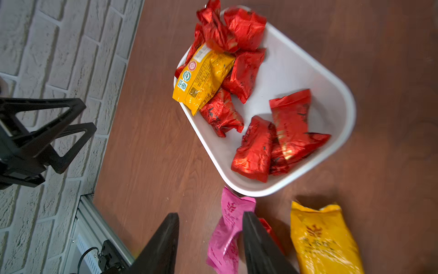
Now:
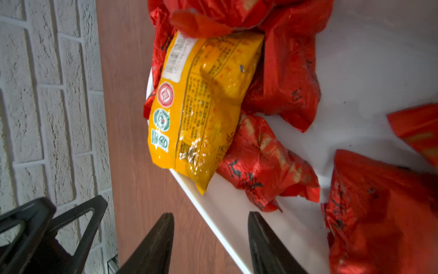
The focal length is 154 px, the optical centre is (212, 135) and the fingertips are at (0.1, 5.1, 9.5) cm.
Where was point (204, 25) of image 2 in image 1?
[215, 46]
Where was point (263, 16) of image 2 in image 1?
[235, 50]
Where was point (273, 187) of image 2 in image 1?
[224, 120]
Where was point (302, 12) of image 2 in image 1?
[250, 55]
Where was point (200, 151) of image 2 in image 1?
[199, 93]
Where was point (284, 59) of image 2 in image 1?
[241, 68]
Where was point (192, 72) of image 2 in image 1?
[206, 60]
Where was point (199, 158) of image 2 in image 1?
[198, 96]
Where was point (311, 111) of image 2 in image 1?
[247, 93]
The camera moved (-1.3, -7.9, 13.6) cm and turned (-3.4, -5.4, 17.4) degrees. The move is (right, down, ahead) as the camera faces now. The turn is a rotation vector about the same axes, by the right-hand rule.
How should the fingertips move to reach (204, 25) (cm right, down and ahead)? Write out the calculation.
Match in image 1: (215, 46)
Lens distortion: small, but non-square pixels can throw off triangulation
Estimated depth ≈ 8.2 cm
Right of the camera ≈ -0.5 cm
Down from the camera ≈ -5.4 cm
From the fingertips = (right, down, depth) − fingertips = (-0.5, -5.4, 8.2) − (0.1, 5.1, 9.5) = (-0.6, -10.5, -1.3) cm
Between the fingers? no
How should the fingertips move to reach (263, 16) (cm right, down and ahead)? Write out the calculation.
Match in image 1: (235, 50)
Lens distortion: small
With the camera's turn undone = (235, 50) rotated by (3.4, 5.4, -17.4) degrees = (222, 31)
Parallax in x = 222 − 263 = -41 px
Pixels from centre = 222 − 212 = 10 px
Depth = (focal length × move right − pixels from centre × move ahead) ÷ parallax = (154 × (-1.3) − 10 × 13.6) ÷ (-41) = (-200.2 − 136) ÷ (-41) = -336.2 ÷ (-41) = 8.2 cm
Right of the camera ≈ 2.7 cm
Down from the camera ≈ -5.9 cm
From the fingertips = (right, down, depth) − fingertips = (2.7, -5.9, 8.2) − (0.1, 5.1, 9.5) = (2.6, -11.0, -1.3) cm
Between the fingers? no
